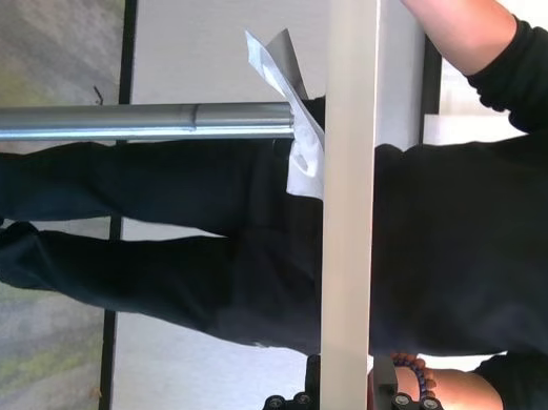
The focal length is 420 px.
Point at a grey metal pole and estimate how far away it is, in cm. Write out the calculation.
Pixel: (202, 120)
Opposite edges: (139, 106), (139, 139)
Size in pixels = 139 - 106 = 33 px
Real size ≈ 2.7 cm
Depth = focal length × real size / size in pixels = 420 × 2.7 / 33 = 34.4 cm
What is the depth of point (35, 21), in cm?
101.7
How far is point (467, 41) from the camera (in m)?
0.564
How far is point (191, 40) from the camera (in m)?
1.371
